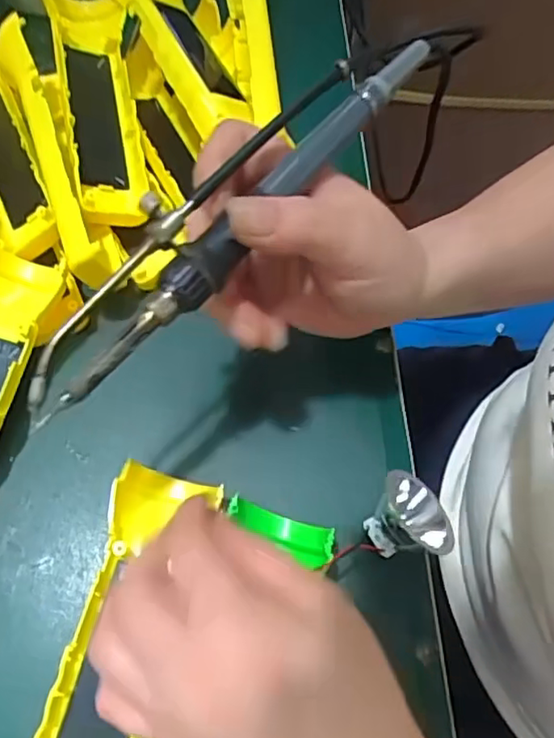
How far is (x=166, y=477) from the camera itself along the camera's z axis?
299mm

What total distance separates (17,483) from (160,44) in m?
0.267

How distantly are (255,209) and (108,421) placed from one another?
15.3 cm

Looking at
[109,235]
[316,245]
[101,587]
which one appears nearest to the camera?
[316,245]

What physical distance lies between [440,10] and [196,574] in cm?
94.0

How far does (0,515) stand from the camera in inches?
11.42

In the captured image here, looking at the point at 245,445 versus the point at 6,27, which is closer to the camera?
the point at 245,445

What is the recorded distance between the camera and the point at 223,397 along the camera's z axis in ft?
1.067

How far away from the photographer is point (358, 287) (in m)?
0.245

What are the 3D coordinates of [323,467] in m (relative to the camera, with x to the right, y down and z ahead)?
(0.024, 0.053, 0.319)

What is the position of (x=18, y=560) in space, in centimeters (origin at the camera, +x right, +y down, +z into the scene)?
(-12.9, 9.6, 28.8)

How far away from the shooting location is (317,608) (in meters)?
0.205

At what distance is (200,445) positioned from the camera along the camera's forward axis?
0.318 metres

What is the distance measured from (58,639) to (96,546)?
0.155ft

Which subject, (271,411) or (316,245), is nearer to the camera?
(316,245)

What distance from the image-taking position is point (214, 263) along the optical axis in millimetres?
222

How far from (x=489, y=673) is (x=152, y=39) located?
42.9 cm

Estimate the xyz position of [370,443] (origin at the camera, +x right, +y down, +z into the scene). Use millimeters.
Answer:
(49, 40, 321)

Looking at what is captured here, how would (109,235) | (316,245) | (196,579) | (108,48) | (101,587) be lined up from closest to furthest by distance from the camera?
1. (196,579)
2. (316,245)
3. (101,587)
4. (109,235)
5. (108,48)

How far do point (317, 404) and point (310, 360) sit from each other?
0.026m

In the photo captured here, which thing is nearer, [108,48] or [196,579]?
[196,579]

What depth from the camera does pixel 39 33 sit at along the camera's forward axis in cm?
44.5

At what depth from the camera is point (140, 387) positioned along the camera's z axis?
0.317m
